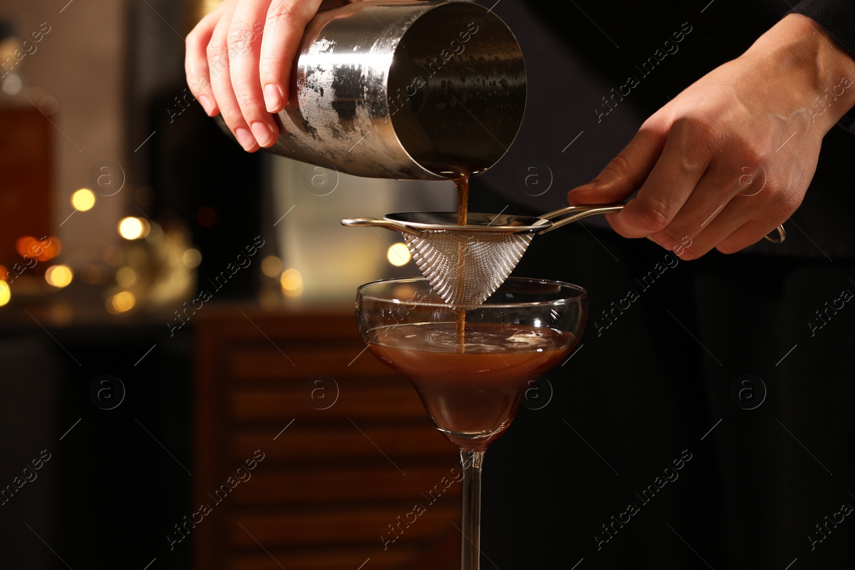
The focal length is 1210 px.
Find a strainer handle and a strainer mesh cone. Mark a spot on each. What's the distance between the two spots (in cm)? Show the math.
Strainer handle: at (615, 208), depth ≈ 56.7 cm
Strainer mesh cone: at (467, 260), depth ≈ 56.4 cm
Difference across the image ≈ 7.4 cm
Depth difference = 56.7 - 56.4 = 0.3 cm
Straight-line distance = √(difference across the image² + depth difference²) = √(7.4² + 0.3²) = 7.4 cm
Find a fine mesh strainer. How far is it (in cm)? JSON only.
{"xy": [478, 244], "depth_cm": 55.7}
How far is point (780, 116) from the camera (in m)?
0.574
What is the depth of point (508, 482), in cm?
76.7
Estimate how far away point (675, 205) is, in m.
0.561
